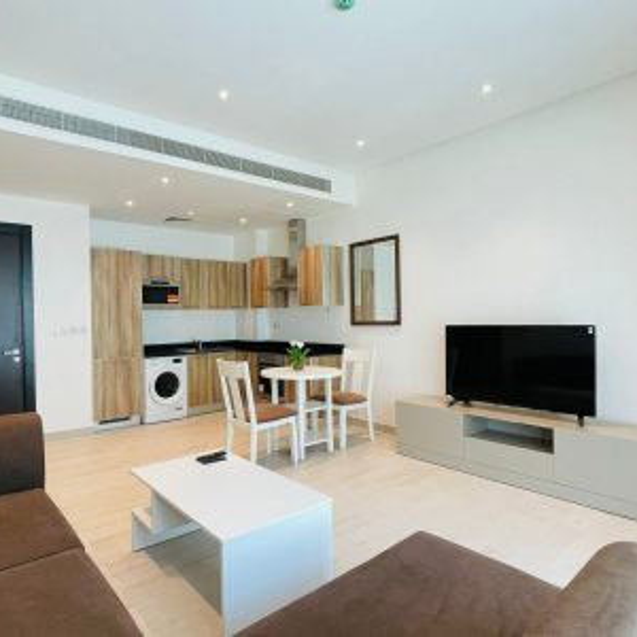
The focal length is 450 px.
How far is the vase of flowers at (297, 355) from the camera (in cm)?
429.3
